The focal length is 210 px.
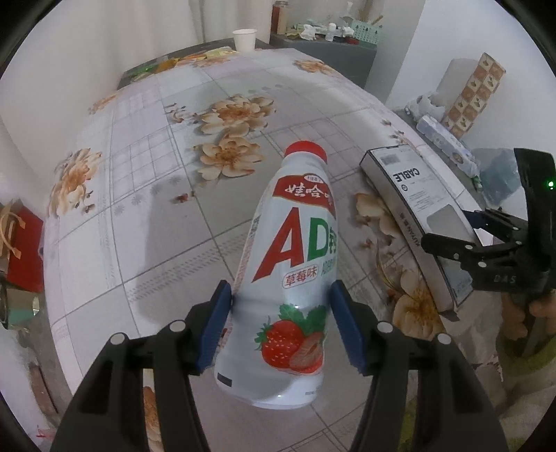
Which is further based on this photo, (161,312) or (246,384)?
(161,312)

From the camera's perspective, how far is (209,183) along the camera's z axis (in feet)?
0.645

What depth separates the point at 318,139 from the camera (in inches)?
9.09

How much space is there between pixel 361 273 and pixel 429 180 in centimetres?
13.4

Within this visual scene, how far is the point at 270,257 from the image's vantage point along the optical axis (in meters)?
0.110

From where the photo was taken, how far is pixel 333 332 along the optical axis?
0.480ft

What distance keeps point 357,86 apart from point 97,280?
0.479 m

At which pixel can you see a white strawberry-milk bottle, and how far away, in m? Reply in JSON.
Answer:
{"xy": [292, 250], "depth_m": 0.109}

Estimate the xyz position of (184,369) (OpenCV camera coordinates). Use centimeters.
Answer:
(-3.1, 4.5, 5.5)

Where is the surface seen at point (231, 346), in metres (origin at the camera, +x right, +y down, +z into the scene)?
(-0.025, 0.060, 0.100)

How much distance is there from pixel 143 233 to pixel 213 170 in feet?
0.307

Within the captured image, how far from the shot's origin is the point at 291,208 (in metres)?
0.120

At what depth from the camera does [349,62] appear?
79.0 cm

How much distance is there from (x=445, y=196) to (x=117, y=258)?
13.46 inches

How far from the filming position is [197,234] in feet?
0.571

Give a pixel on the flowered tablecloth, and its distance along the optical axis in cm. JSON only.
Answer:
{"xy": [166, 194], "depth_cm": 19.0}

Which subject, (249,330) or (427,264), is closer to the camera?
(249,330)

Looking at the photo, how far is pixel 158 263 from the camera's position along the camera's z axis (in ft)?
0.527

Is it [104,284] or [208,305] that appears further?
[104,284]
